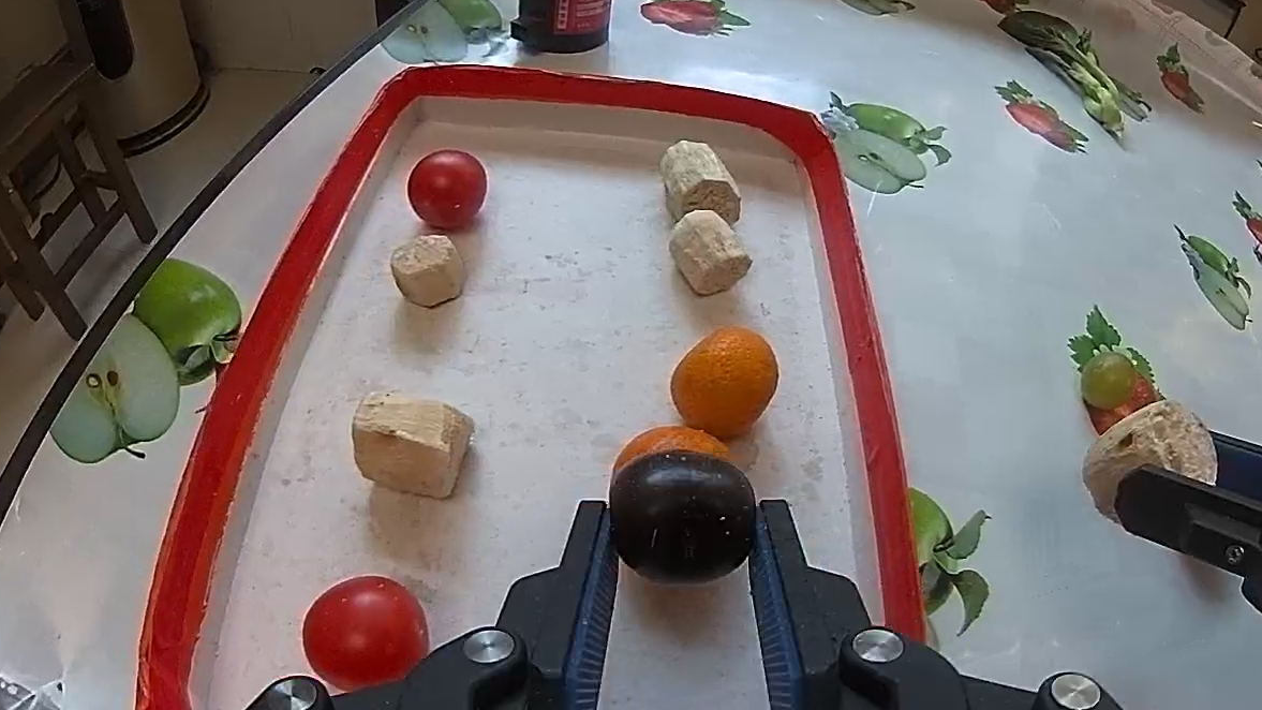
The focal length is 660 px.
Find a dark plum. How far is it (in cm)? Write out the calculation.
Position in the image: (682, 518)
Edges: (609, 517), (757, 517)
Size in pixels = 757 − 609 = 148 px
Real size ≈ 2.7 cm
Depth = focal length × real size ÷ size in pixels = 660 × 2.7 ÷ 148 = 12.0 cm
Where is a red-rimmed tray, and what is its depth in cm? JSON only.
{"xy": [854, 248], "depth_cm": 24.9}
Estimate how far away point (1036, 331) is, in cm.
27.7
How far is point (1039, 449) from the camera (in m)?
0.235
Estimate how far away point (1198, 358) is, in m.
0.288
